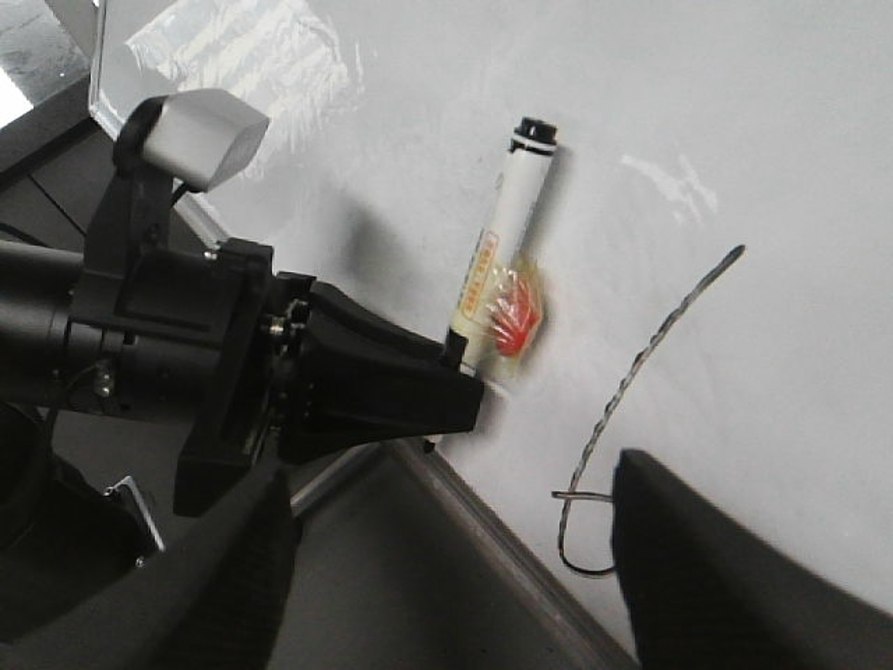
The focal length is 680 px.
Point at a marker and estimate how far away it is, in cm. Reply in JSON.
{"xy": [532, 150], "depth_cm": 24.5}
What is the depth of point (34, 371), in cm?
21.9
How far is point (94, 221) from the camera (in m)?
0.22
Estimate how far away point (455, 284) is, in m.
0.30
